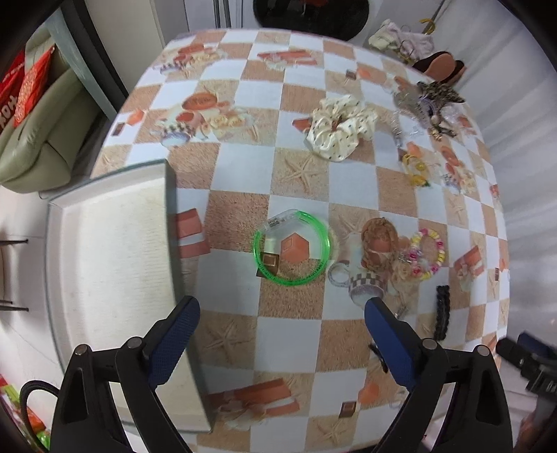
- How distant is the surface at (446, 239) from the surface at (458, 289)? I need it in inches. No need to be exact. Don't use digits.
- three inches
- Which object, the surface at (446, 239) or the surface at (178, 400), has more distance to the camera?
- the surface at (446, 239)
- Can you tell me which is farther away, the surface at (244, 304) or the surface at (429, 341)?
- the surface at (244, 304)
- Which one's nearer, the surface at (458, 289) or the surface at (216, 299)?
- the surface at (216, 299)
